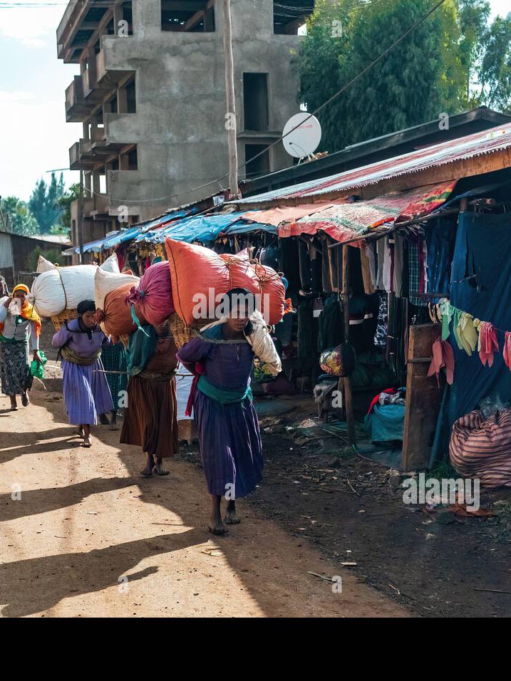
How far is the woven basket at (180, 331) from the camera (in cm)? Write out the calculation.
Edge pixels: (172, 314), (187, 342)
Physical size: about 29.3 cm
Size in pixels = sqrt((187 - 172)^2 + (342 - 314)^2) = 32 px
Focal length: about 850 px
Distance = focal length * physical size / size in pixels = 850 * 29.3 / 32 = 778.3 cm
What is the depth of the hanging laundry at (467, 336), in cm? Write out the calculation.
Edge pixels: (466, 313), (466, 354)
Physical size: about 35.8 cm
Size in pixels = 354 - 313 = 41 px
Distance = focal length * physical size / size in pixels = 850 * 35.8 / 41 = 742.2 cm
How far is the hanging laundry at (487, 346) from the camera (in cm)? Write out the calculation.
Edge pixels: (488, 322), (488, 366)
Physical size: about 36.7 cm
Size in pixels = 366 - 322 = 44 px
Distance = focal length * physical size / size in pixels = 850 * 36.7 / 44 = 709.0 cm
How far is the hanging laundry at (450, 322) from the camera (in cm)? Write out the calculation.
Edge pixels: (445, 298), (448, 339)
Physical size: about 36.3 cm
Size in pixels = sqrt((448 - 445)^2 + (339 - 298)^2) = 41 px
Distance = focal length * physical size / size in pixels = 850 * 36.3 / 41 = 752.6 cm
